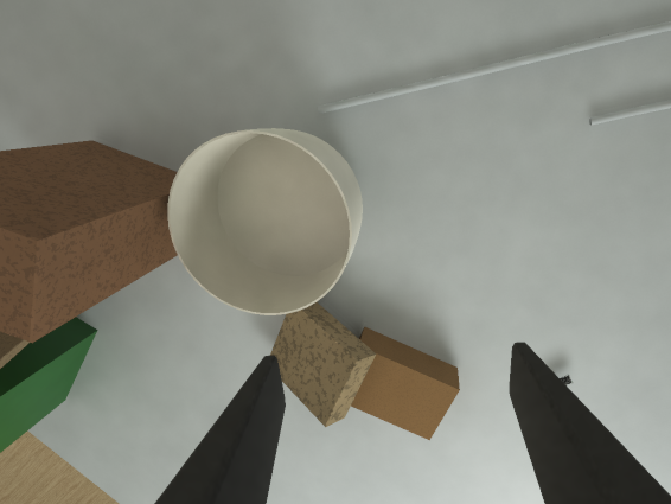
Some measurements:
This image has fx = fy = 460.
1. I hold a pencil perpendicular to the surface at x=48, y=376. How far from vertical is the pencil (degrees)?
90 degrees.
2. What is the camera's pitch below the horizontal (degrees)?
69 degrees.
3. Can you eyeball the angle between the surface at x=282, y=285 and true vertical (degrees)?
4 degrees.
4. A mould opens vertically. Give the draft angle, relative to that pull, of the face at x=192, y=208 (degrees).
2 degrees.
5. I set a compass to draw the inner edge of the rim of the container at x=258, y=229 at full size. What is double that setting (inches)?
4.4 inches.
